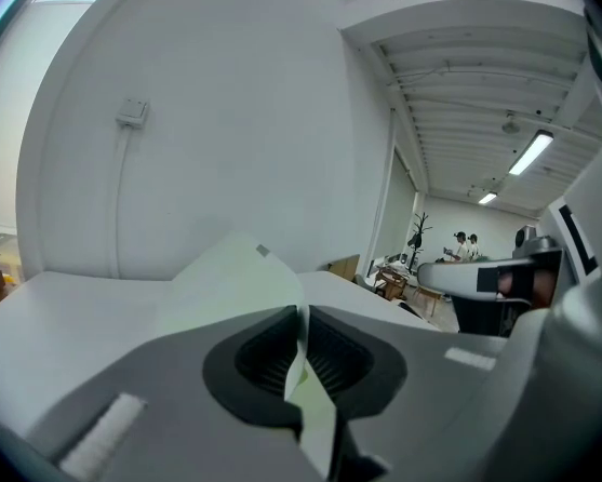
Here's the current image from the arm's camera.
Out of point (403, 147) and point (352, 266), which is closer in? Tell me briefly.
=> That's point (352, 266).
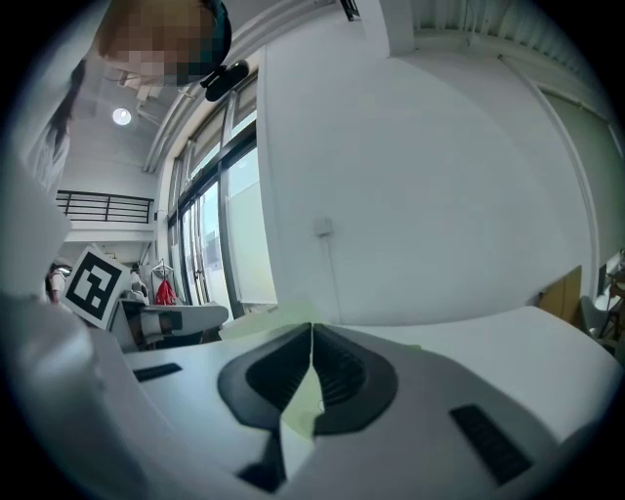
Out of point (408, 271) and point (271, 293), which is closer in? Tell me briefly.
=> That's point (408, 271).
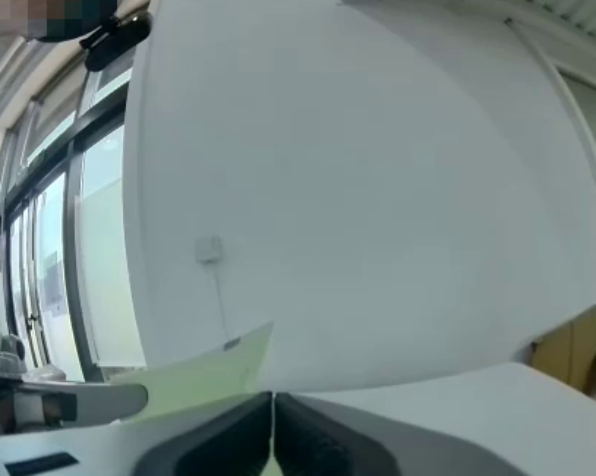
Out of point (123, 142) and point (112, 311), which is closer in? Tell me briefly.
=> That's point (123, 142).
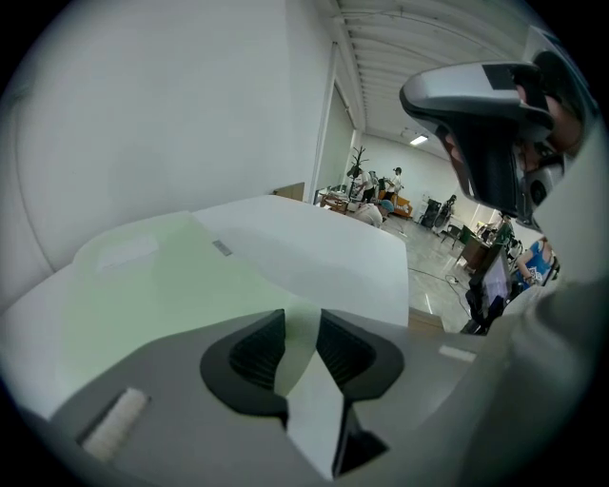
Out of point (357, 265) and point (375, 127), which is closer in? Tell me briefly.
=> That's point (357, 265).
